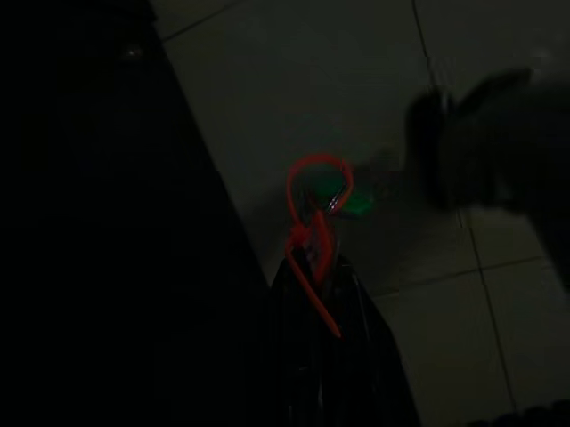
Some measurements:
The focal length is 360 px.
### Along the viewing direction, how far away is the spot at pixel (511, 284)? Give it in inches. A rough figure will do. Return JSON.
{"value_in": 25}

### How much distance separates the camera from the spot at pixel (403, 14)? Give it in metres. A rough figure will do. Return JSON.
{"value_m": 0.53}

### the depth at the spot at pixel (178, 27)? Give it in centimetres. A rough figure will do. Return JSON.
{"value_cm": 60}

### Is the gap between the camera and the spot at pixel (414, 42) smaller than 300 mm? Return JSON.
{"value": false}

